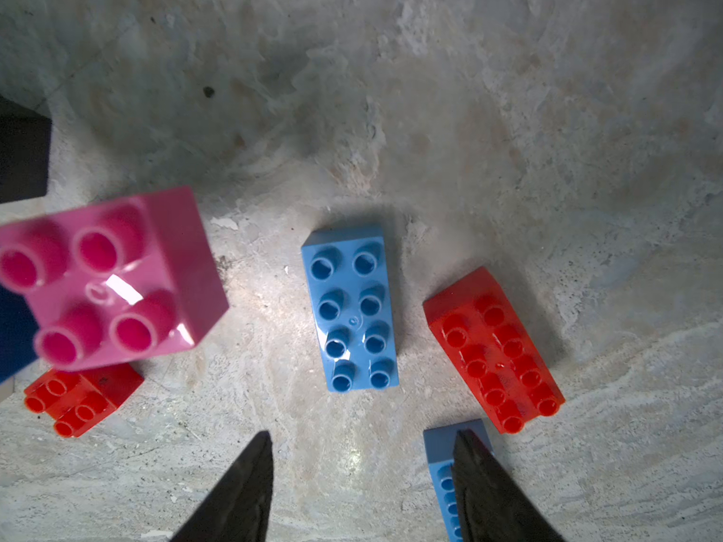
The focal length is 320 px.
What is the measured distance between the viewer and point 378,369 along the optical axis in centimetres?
13.1

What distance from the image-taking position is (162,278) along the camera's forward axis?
0.221 feet

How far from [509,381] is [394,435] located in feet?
0.23

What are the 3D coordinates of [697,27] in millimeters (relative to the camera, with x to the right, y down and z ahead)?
(117, -79, 111)

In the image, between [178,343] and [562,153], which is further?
[562,153]

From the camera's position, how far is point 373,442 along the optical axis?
0.576 feet

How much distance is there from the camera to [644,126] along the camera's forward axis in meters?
0.12

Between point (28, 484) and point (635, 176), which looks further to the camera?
point (28, 484)

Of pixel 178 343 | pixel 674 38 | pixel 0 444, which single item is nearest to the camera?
pixel 178 343

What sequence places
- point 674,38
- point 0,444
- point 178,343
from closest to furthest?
point 178,343 < point 674,38 < point 0,444

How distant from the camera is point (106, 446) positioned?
0.598 feet

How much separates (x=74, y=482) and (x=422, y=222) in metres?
0.25

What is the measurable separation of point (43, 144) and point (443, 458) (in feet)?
0.69

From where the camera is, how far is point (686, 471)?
17.6 centimetres

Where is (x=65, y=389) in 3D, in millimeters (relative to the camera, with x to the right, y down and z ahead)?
(-132, 49, 142)

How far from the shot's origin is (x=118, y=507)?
19.9cm

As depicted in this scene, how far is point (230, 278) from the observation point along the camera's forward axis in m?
0.14

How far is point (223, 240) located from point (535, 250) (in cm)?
13.4

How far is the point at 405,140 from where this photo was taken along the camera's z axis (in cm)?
12.4

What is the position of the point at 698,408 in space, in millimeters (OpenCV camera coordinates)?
(167, 64, 162)

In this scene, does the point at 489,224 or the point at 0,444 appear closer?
the point at 489,224

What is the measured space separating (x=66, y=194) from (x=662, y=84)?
0.778 feet

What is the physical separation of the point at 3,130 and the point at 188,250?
99 millimetres
